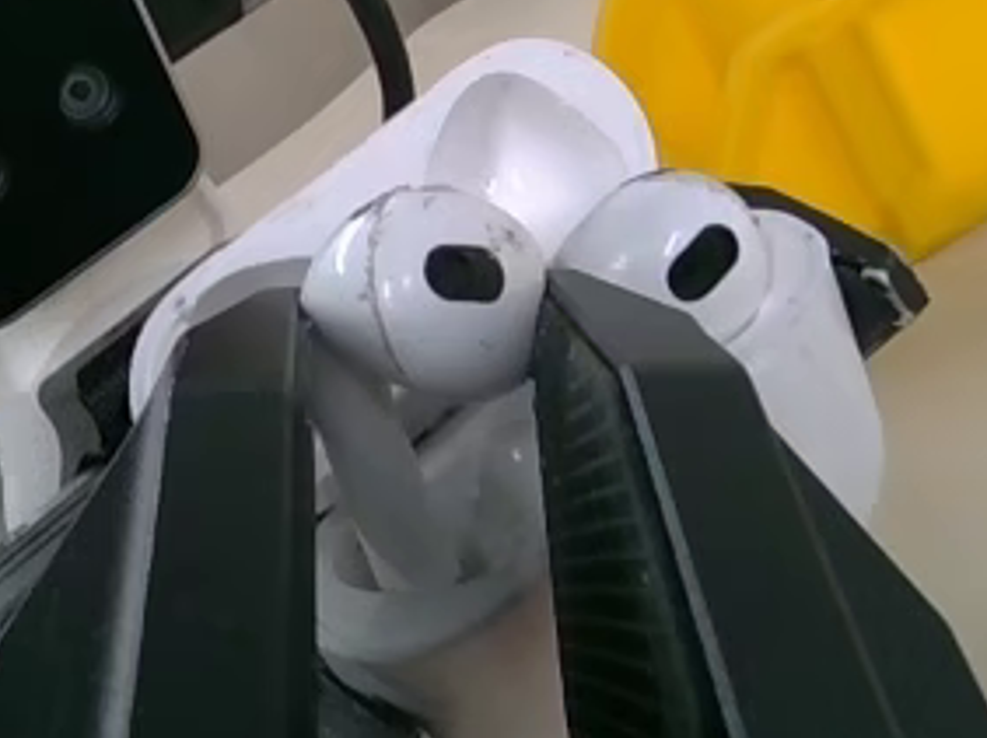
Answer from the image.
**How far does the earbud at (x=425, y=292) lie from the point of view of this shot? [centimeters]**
Approximately 10cm.

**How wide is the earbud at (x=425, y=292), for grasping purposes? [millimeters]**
It's about 16mm across.

